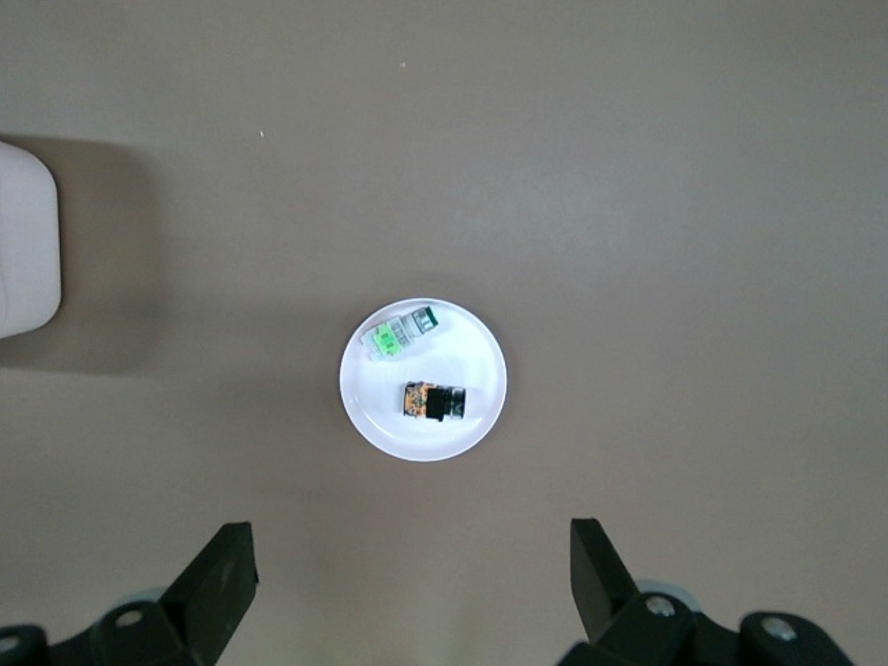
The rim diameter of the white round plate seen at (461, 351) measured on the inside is 0.171m.
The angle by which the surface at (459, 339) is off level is 12°.
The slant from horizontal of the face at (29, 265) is 79°.
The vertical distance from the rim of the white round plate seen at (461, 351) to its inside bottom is 0.014m.
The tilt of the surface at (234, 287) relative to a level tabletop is 0°.
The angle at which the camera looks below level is 81°.
